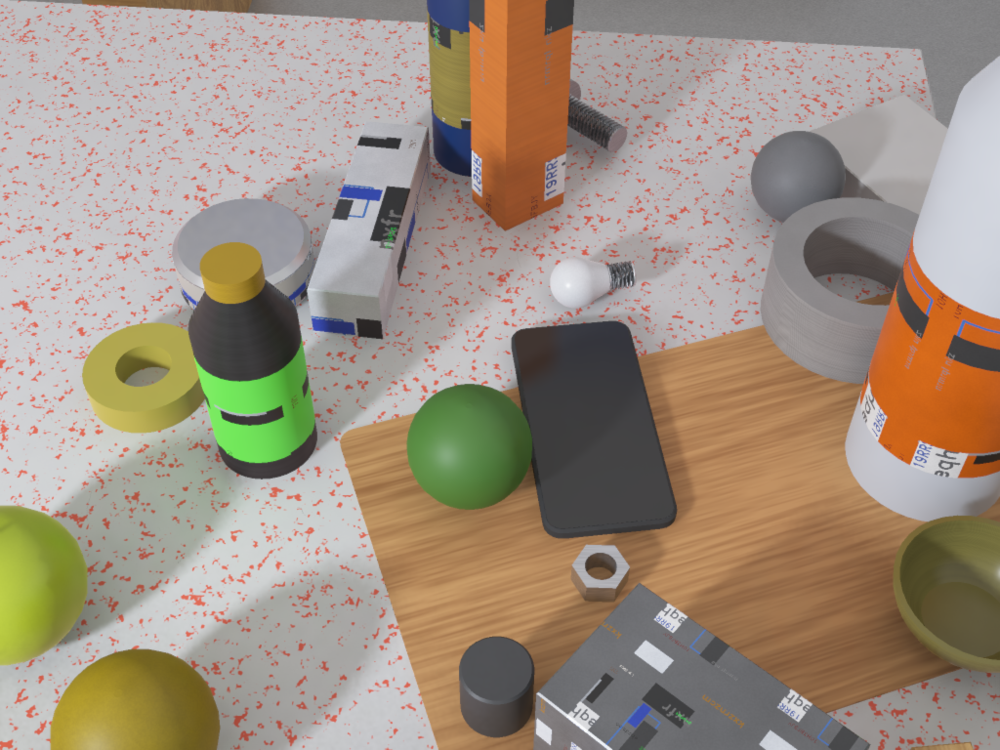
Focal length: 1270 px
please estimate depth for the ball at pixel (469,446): 64.3 centimeters.
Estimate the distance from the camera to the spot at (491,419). 64.9 centimeters.
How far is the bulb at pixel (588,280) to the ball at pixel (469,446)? 17.3 centimeters.
